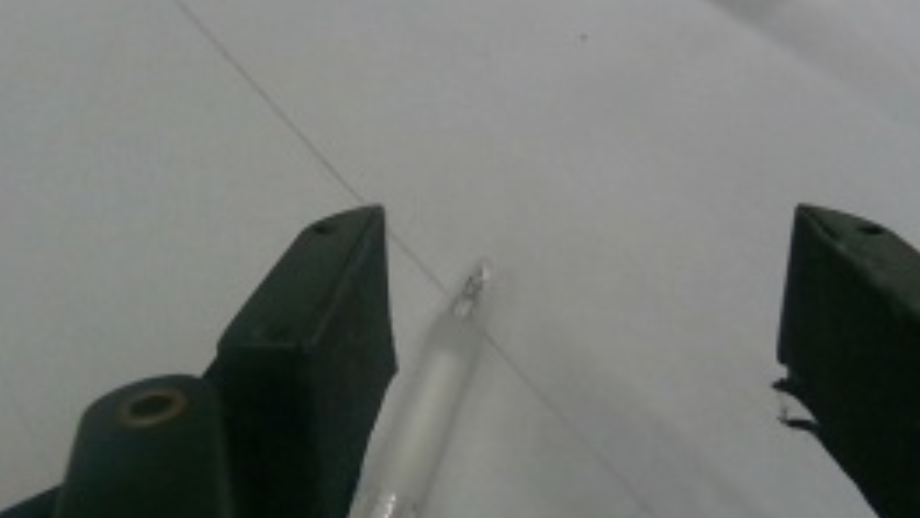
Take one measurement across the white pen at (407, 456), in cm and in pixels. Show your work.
Real span ≈ 1.2 cm
Edge pixels: (384, 447), (436, 467)
Span in the image = √((436 − 384)² + (467 − 447)²) = 56 px
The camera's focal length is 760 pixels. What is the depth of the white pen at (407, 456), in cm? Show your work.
Depth = focal length × real span / span in the image = 760 × 1.2 / 56 = 16.3 cm
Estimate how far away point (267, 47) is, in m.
0.23
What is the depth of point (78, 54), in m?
0.23
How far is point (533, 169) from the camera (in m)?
0.20
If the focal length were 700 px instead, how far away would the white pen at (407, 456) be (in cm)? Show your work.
Depth = focal length × real span / span in the image = 700 × 1.2 / 56 = 15.0 cm
